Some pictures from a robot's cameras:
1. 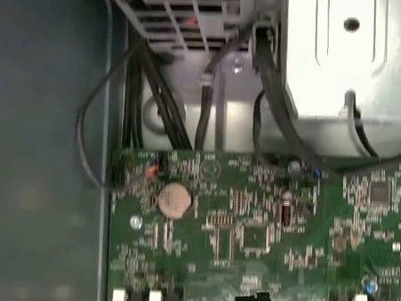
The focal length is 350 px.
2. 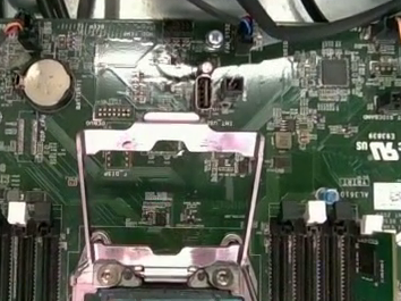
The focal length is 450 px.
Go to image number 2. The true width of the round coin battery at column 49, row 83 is 0.022m.
